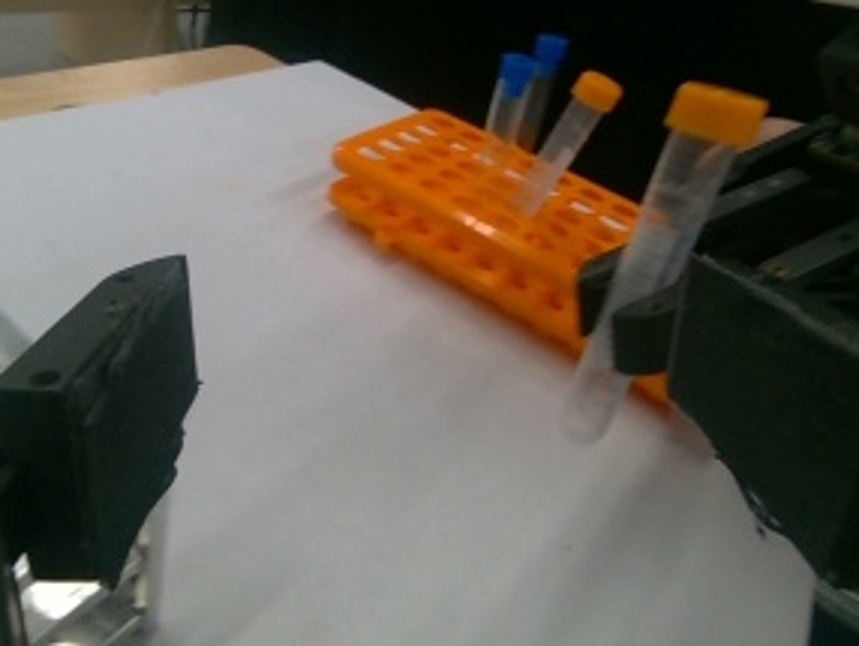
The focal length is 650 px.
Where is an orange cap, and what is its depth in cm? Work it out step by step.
Location: (719, 112)
Endpoints: (710, 140), (723, 88)
Span in pixels = √((723 − 710)² + (140 − 88)²) = 54 px
Actual span ≈ 1.3 cm
Depth = focal length × actual span ÷ span in pixels = 650 × 1.3 ÷ 54 = 15.6 cm
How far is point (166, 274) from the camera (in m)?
0.095
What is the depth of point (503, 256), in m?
0.343
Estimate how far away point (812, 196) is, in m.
0.207
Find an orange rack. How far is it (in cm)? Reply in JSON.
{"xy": [421, 190], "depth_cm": 36.3}
